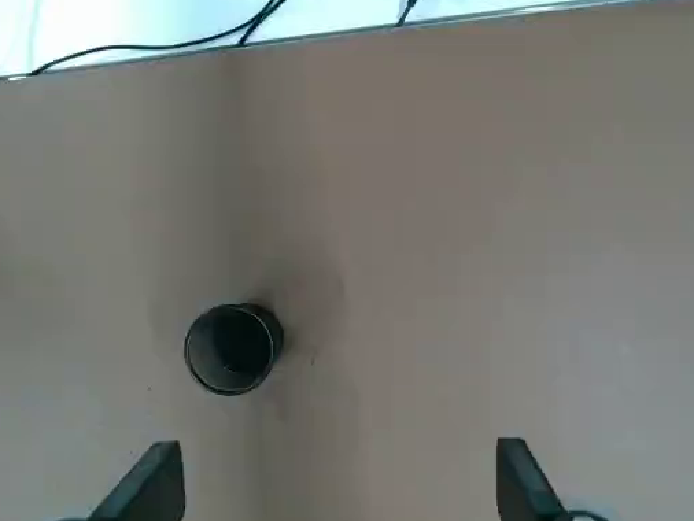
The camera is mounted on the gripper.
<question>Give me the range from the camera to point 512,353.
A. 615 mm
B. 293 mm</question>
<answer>A.</answer>
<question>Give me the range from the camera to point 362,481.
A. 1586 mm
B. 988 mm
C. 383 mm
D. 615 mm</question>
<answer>D.</answer>
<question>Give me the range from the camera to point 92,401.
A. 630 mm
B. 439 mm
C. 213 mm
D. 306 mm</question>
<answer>A.</answer>
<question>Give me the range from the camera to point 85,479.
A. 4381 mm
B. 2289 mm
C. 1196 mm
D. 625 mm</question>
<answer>D.</answer>
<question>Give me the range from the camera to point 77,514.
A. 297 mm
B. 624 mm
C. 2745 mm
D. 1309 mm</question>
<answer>B.</answer>
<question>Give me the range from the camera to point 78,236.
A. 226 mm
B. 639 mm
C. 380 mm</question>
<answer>B.</answer>
